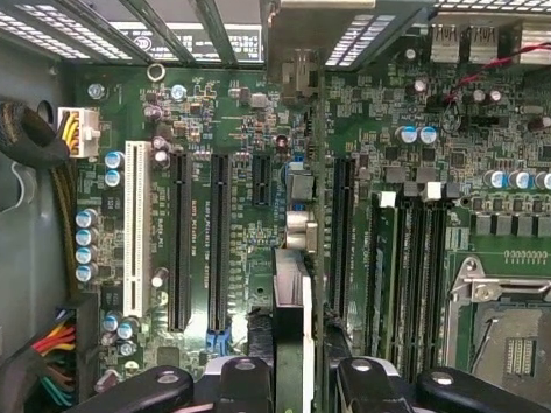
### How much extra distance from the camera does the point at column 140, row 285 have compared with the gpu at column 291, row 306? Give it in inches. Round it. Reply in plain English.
Estimated 4 in.

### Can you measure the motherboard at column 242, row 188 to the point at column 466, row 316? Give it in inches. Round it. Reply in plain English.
Roughly 5 in.

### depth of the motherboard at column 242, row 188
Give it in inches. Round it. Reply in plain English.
Close to 9 in.

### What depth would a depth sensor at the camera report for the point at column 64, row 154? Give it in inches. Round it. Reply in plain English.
Roughly 7 in from the viewpoint.

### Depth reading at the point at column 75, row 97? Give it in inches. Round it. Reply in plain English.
Estimated at 9 in.

